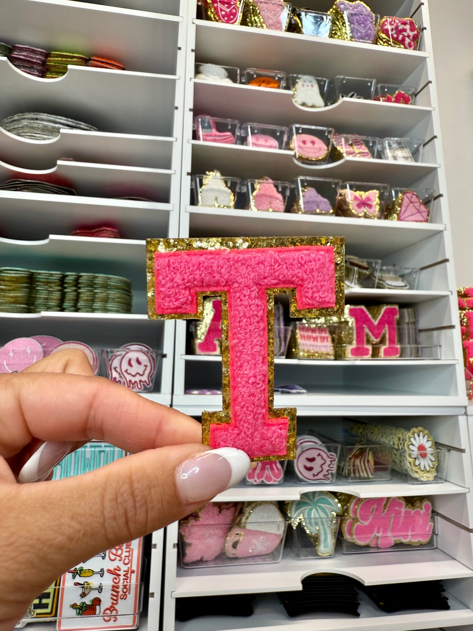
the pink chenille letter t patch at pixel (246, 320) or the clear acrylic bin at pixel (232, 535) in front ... the pink chenille letter t patch
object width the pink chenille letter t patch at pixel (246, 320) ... 7.8 cm
